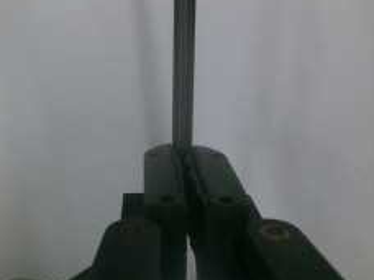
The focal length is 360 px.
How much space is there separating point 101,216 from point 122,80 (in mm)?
62

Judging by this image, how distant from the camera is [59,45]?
163 millimetres

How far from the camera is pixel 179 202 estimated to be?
7.4cm

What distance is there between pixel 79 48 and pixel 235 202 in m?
0.121

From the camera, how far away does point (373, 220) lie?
0.156 m

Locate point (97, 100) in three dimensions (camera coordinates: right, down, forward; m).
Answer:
(-0.041, -0.018, 0.160)

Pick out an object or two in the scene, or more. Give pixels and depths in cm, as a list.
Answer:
- rod [182, 56]: 9.3 cm

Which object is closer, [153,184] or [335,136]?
[153,184]

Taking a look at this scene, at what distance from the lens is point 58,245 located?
155 mm

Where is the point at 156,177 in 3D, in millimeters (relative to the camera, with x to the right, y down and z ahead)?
(-7, 9, 83)

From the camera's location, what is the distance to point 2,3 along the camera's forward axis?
164mm

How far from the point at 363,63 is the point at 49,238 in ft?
0.517

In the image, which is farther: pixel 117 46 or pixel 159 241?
pixel 117 46

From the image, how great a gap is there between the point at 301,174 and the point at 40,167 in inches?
4.57

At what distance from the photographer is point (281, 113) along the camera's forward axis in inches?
6.29

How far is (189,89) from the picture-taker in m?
0.096

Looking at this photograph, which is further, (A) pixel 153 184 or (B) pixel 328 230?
(B) pixel 328 230

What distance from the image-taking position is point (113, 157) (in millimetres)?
158
